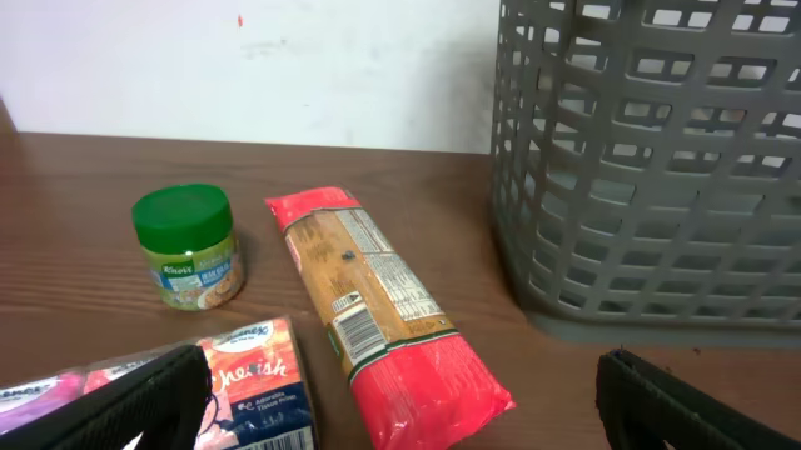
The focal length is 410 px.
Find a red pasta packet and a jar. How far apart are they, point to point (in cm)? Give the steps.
Red pasta packet: at (429, 394), depth: about 23.8 cm
Jar: at (182, 213), depth: about 29.0 cm
Difference across the image: about 20.5 cm
Depth difference = 29.0 - 23.8 = 5.2 cm
Total distance = sqrt(difference across the image^2 + depth difference^2) = sqrt(20.5^2 + 5.2^2) = 21.1 cm
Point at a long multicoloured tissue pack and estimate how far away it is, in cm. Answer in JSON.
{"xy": [259, 414], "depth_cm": 20.1}
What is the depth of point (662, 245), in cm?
25.0
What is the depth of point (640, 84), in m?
0.194
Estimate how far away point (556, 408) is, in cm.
26.9
